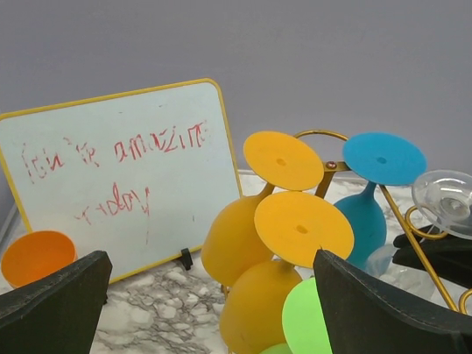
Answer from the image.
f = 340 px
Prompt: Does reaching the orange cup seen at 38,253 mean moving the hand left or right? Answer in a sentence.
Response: With the gripper as reference, the orange cup seen at 38,253 sits to the left.

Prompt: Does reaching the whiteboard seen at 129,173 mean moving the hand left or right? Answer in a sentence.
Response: With the gripper as reference, the whiteboard seen at 129,173 sits to the left.

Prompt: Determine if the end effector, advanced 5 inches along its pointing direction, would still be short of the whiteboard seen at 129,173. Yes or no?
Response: yes

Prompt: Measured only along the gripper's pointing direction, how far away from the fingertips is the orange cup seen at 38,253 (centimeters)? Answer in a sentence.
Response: In the pointing direction, the distance still to close between the jaws and the orange cup seen at 38,253 is 16.5 centimeters.

